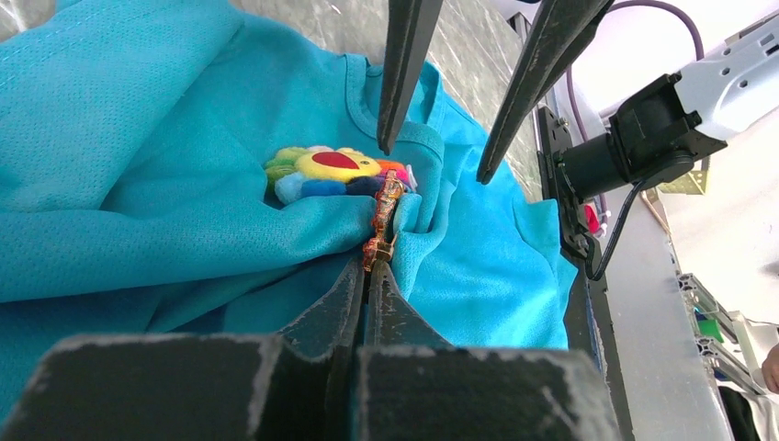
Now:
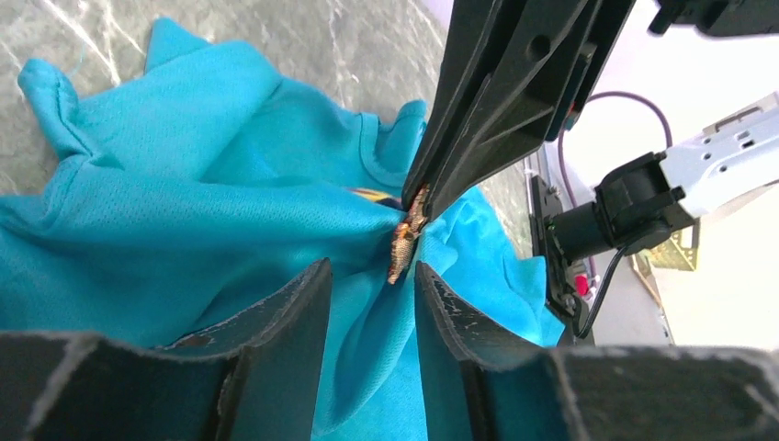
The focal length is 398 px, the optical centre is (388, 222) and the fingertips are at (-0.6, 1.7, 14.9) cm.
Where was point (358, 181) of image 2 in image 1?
[344, 135]
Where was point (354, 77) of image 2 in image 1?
[334, 8]
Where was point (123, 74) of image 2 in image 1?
[29, 22]
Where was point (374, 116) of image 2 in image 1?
[361, 57]
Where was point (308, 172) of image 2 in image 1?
[281, 130]
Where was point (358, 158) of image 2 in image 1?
[344, 108]
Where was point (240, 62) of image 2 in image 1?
[184, 0]
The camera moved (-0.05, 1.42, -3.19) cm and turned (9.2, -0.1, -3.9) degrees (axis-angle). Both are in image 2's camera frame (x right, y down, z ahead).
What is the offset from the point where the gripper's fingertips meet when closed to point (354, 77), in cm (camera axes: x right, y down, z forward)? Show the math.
Same point in image 1: (334, 8)
Lens distortion: small
Corrected for the turn = (334, 8) rotated by (-9.2, 0.1, 3.9) degrees = (350, 82)
Disparity in y = 82 - 77 = 5 px, too small to triangulate
Depth by eye ≈ 33.6 cm
Right of the camera = (x - centre x) * depth / focal length = (354 - 388) * 33.6 / 398 = -2.9 cm
Down from the camera = (y - centre y) * depth / focal length = (77 - 222) * 33.6 / 398 = -12.2 cm
From the fingertips = (right, down, depth) - fingertips = (-2.9, -12.2, 33.6) - (-0.6, 1.7, 14.9) = (-2.3, -13.9, 18.7) cm
Between the fingers? no
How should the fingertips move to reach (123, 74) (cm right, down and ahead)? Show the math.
Same point in image 1: (29, 22)
Lens distortion: small
Corrected for the turn = (29, 22) rotated by (-9.2, 0.1, 3.9) degrees = (66, 75)
Disparity in x = 66 - 123 = -57 px
Pixels from centre = 66 - 388 = -322 px
Depth = (focal length * move right - pixels from centre * move ahead) / disparity = (398 * (-0.05) - (-322) * (-3.19)) / (-57) = (-19.9 - 1027.18) / (-57) = -1047.08 / (-57) = 18.4 cm
Right of the camera ≈ -12.4 cm
Down from the camera ≈ -6.9 cm
From the fingertips = (right, down, depth) - fingertips = (-12.4, -6.9, 18.4) - (-0.6, 1.7, 14.9) = (-11.8, -8.6, 3.5) cm
Between the fingers? no
